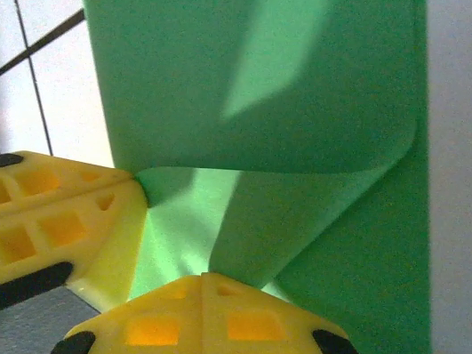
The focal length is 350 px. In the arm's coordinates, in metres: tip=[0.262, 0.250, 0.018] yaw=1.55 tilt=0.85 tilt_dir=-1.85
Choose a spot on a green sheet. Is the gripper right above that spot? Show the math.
Green sheet: pixel (260, 71)
Going straight down, the gripper lands at: (224, 280)
Error right in the picture: about 0.012 m
Error up in the picture: about 0.056 m
Picture right, in the arm's axes = (cos(yaw), sin(yaw)) = (cos(1.55), sin(1.55)) = (0.021, 1.000)
Picture up, in the arm's axes = (-sin(yaw), cos(yaw)) = (-1.000, 0.021)
Move = error right * picture right + error up * picture up = 0.012 * (0.021, 1.000) + 0.056 * (-1.000, 0.021) = (-0.056, 0.013) m
Goal = tip + move = (0.262, 0.250) + (-0.056, 0.013) = (0.206, 0.263) m
Distance to move = sqrt((-0.056)^2 + 0.013^2) = 0.057 m
Lined up (within 0.02 m)? 0.057 >= 0.02, so no
